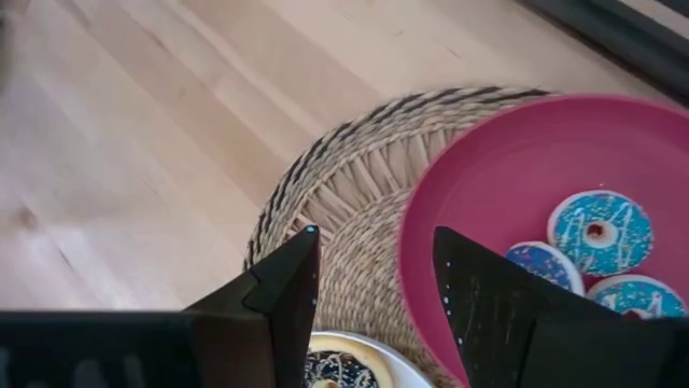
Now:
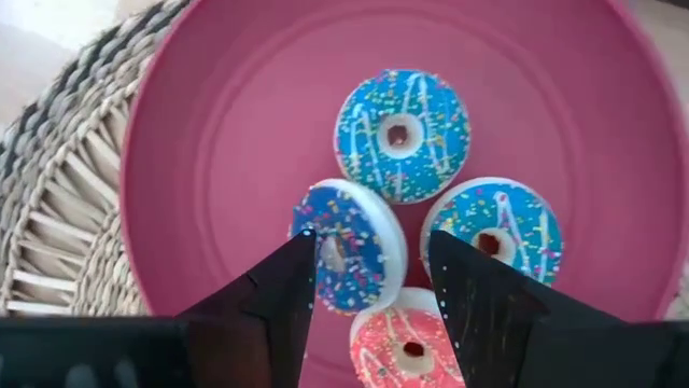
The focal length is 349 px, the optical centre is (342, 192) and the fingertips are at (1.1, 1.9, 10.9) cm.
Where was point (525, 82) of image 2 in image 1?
out of view
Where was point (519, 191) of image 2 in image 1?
[670, 296]
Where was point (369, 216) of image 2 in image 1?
[571, 278]
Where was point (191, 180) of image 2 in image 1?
[442, 206]
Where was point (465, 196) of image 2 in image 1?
[631, 285]
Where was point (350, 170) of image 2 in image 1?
[558, 243]
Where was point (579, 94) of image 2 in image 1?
out of view
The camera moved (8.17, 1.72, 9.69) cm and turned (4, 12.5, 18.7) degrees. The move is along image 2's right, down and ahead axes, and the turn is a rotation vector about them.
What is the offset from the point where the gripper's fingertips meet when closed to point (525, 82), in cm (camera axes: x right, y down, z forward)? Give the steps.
In image 1: out of view, so can't triangulate
Depth by eye ≈ 11.9 cm
Right of the camera = (x - centre x) × depth / focal length = (525 - 342) × 11.9 / 349 = 6.2 cm
Down from the camera = (y - centre y) × depth / focal length = (82 - 192) × 11.9 / 349 = -3.8 cm
From the fingertips = (right, down, depth) - fingertips = (6.2, -3.8, 11.9) - (1.1, 1.9, 10.9) = (5.1, -5.7, 1.0) cm
Between the fingers? no
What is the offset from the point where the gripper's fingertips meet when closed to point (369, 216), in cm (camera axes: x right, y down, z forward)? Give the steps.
In image 1: (571, 278)
Lens distortion: small
With the camera's turn undone = (571, 278) rotated by (-4, -12.5, -18.7) degrees = (494, 234)
Shift in x = 494 - 369 = 125 px
Pixels from centre = 494 - 342 = 152 px
Depth = (focal length × move right - pixels from centre × move ahead) / shift = (349 × 8.17 - 152 × 9.69) / 125 = (2851.33 - 1472.88) / 125 = 1378.45 / 125 = 11.0 cm
Right of the camera = (x - centre x) × depth / focal length = (369 - 342) × 11.0 / 349 = 0.9 cm
Down from the camera = (y - centre y) × depth / focal length = (216 - 192) × 11.0 / 349 = 0.8 cm
From the fingertips = (right, down, depth) - fingertips = (0.9, 0.8, 11.0) - (1.1, 1.9, 10.9) = (-0.2, -1.1, 0.1) cm
Between the fingers? maybe
